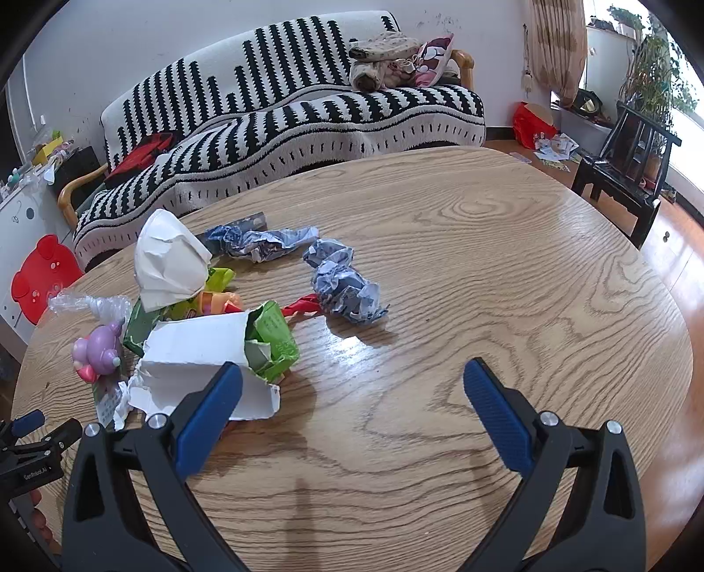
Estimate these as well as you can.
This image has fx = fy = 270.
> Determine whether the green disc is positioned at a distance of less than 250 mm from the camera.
I can't see the green disc here.
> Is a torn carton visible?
Yes.
